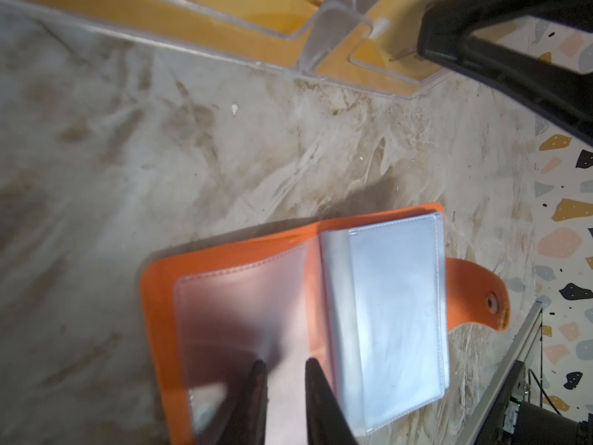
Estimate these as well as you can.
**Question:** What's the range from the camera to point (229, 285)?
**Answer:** about 85 millimeters

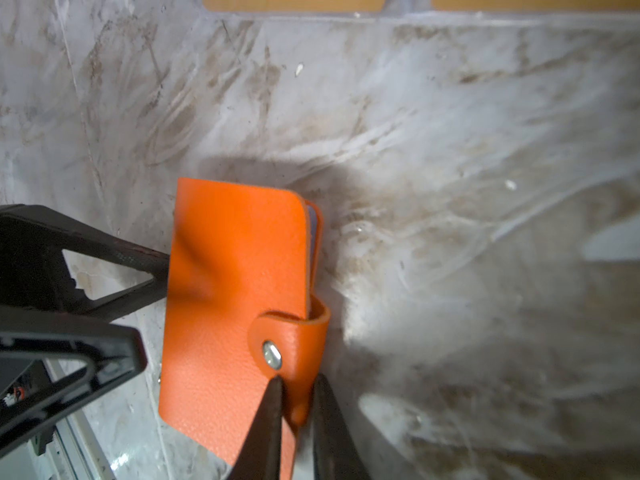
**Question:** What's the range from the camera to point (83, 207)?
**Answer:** about 196 millimeters

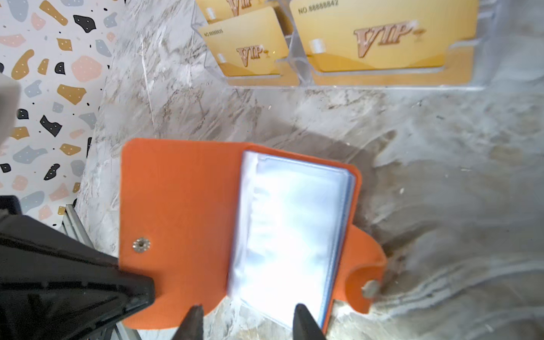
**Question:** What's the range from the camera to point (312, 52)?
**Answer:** about 166 millimeters

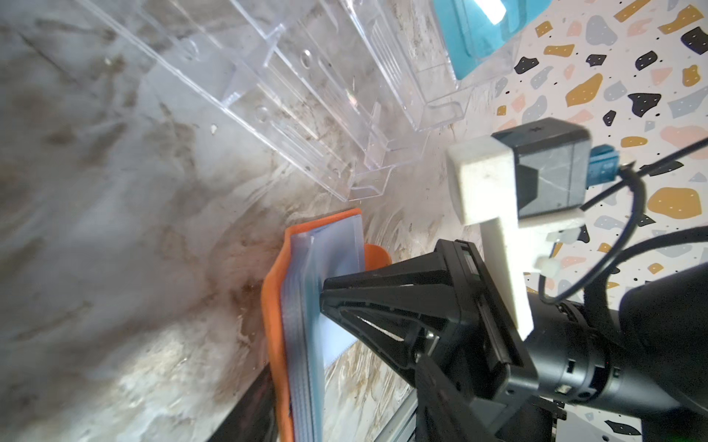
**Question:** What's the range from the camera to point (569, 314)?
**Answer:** about 150 millimeters

